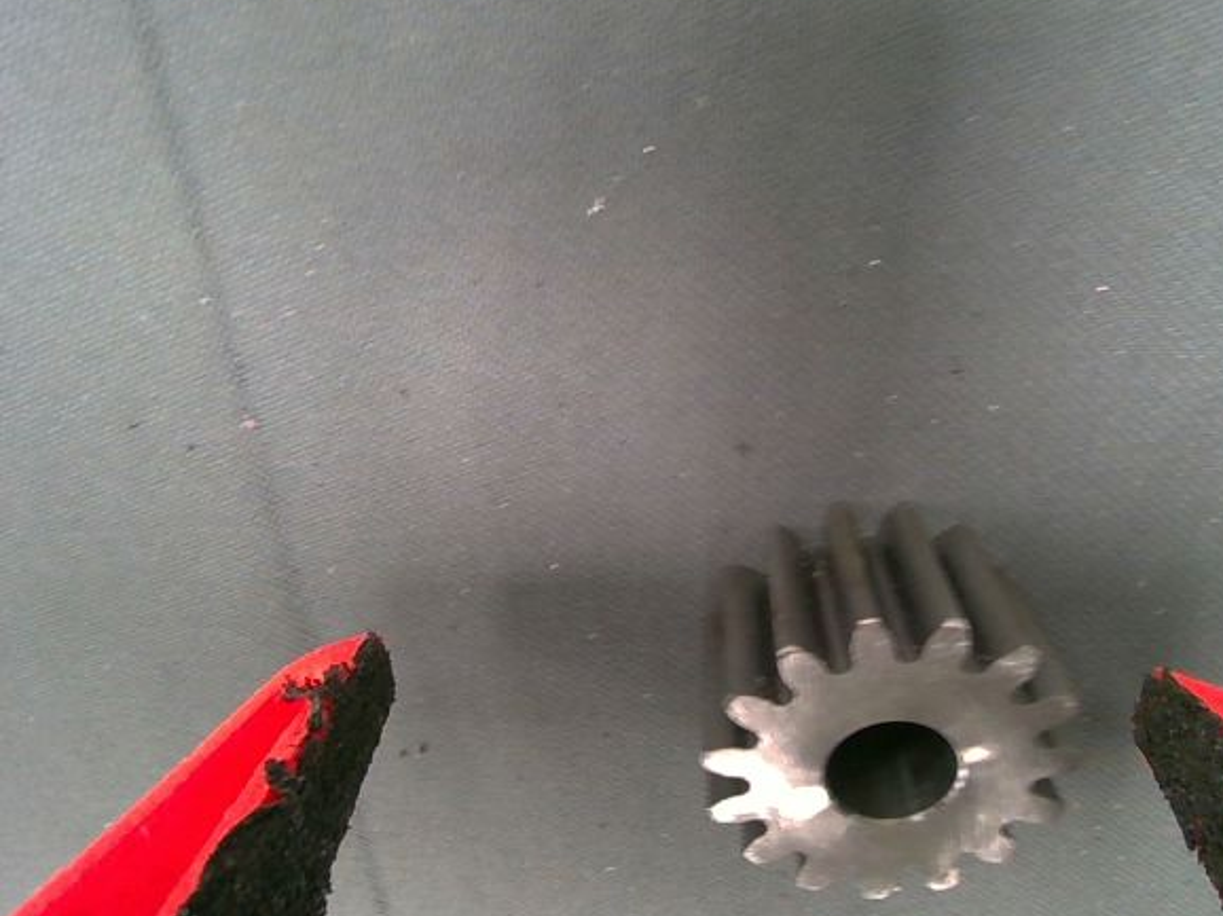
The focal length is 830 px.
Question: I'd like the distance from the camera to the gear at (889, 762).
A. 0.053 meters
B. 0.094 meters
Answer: B.

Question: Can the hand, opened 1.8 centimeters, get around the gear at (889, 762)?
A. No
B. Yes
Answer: A.

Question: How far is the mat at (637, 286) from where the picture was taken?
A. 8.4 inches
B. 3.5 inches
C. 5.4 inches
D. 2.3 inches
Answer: B.

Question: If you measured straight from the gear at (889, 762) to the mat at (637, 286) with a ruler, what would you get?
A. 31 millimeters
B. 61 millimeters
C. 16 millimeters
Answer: B.

